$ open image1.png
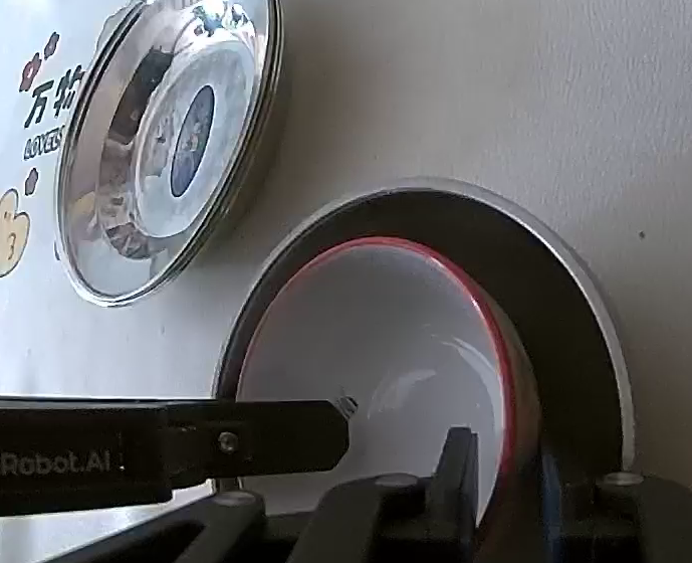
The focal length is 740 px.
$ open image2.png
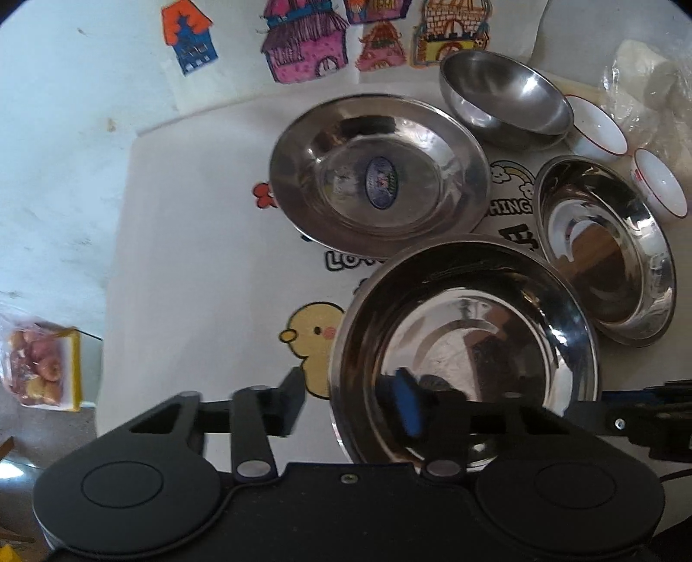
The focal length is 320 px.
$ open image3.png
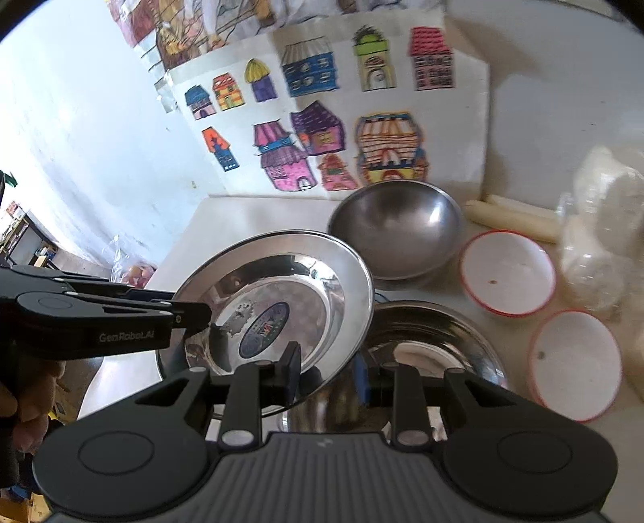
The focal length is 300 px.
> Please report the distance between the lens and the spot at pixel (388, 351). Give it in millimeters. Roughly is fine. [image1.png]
The depth is 174 mm.
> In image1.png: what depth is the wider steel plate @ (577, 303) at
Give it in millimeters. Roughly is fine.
That's 137 mm.
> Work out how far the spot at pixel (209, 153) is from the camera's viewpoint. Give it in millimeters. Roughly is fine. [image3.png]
Depth: 394 mm.
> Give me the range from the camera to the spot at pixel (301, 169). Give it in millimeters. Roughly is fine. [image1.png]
Looks like 286 mm.
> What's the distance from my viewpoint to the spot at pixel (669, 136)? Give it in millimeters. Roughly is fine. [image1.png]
Somewhere near 190 mm.
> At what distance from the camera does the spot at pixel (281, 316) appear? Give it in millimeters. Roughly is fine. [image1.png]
The depth is 182 mm.
